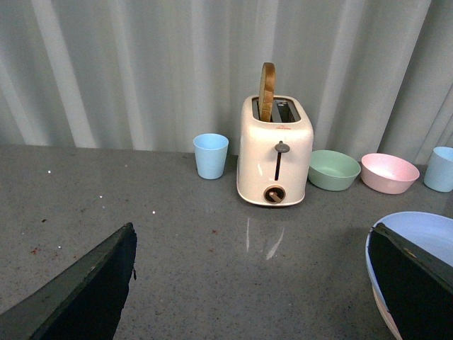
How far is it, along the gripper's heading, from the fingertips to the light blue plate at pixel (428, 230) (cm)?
Estimated 23.5 cm.
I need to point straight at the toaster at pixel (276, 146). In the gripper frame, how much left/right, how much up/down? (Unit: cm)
The in-plane displacement from the gripper axis to the toaster at pixel (276, 146) amounts to 7.4 cm right and 12.5 cm down.
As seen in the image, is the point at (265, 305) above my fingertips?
No.
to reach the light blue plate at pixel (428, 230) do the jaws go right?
yes
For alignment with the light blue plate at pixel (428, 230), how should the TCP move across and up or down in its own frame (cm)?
The gripper should go 28.7 cm right and 20.6 cm down.
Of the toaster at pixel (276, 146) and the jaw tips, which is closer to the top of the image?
The toaster at pixel (276, 146) is nearer the top of the image than the jaw tips.
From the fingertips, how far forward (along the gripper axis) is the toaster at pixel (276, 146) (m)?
0.349 m along the approach axis.
